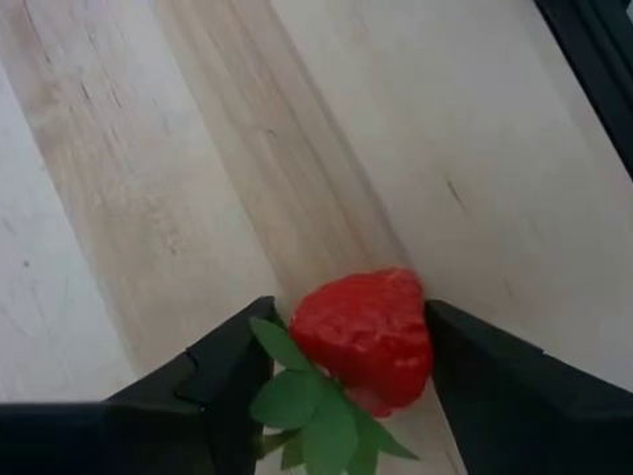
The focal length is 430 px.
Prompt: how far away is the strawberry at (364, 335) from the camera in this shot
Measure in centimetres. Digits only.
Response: 8.4

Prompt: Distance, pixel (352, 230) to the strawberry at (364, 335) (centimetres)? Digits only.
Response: 3.5

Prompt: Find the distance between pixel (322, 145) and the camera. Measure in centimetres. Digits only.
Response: 11.3

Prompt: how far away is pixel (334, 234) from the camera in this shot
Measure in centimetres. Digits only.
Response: 11.1

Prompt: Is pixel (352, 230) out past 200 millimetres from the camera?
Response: No.

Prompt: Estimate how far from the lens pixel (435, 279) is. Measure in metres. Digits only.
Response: 0.110

